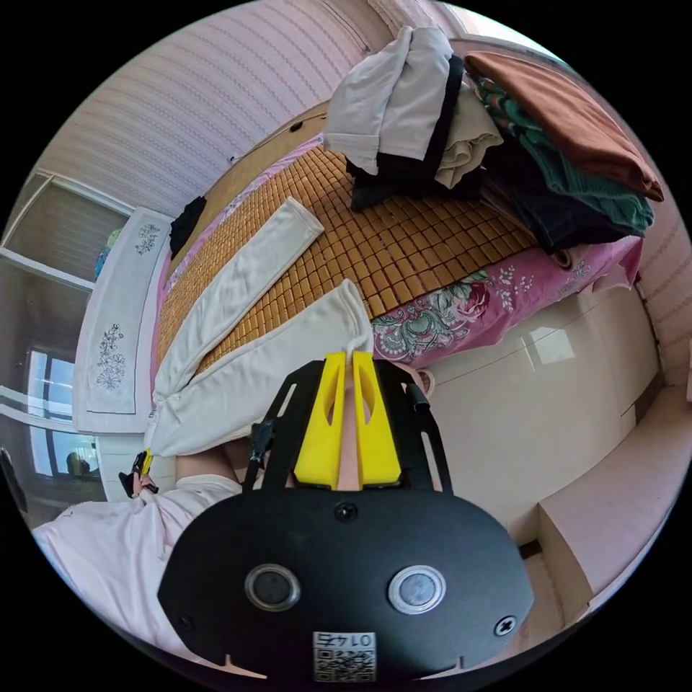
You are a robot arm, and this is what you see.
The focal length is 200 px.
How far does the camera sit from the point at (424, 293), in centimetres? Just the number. 29.5
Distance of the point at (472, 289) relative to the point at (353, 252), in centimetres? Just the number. 22.6
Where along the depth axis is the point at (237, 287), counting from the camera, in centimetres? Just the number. 51.5
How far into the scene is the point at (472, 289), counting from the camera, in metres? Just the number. 0.266
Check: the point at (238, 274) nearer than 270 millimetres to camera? no
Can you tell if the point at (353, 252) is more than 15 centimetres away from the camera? yes
